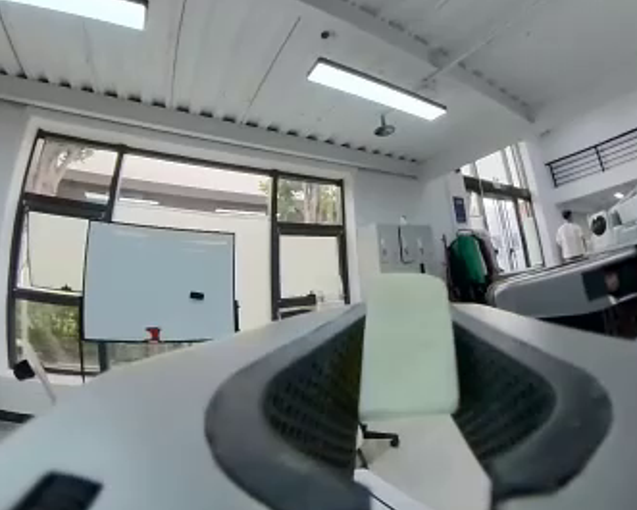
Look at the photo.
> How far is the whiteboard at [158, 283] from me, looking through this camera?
About 239 centimetres
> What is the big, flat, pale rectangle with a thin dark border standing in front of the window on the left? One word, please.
Whiteboard
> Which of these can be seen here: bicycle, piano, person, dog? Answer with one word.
Person
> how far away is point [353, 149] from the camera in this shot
About 362 centimetres
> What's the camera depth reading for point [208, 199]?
About 326 centimetres
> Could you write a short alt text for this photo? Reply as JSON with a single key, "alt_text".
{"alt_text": "Wide-angle view of a bright workspace with a pale green chair, large dark-framed windows and ceiling lights, with a dark gripper in the foreground."}
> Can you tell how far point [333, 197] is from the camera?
About 388 centimetres
